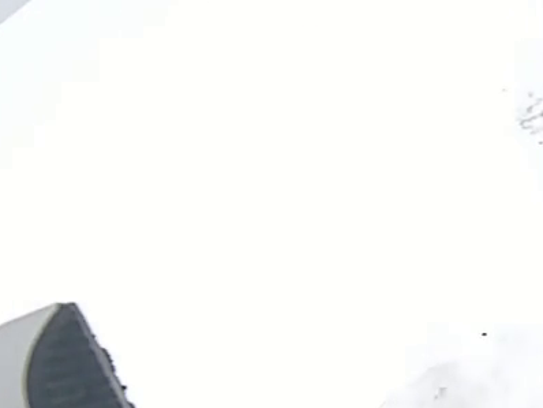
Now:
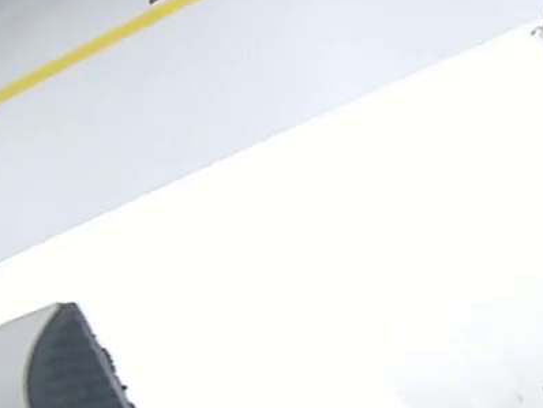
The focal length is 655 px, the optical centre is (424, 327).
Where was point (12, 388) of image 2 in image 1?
on the gripper
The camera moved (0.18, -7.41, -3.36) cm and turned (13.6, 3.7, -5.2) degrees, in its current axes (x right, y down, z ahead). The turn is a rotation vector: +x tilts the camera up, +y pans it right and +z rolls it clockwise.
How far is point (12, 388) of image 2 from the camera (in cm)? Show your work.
Same point in image 1: it moves with the camera, so can't triangulate
Estimated depth ~ 8.1 cm
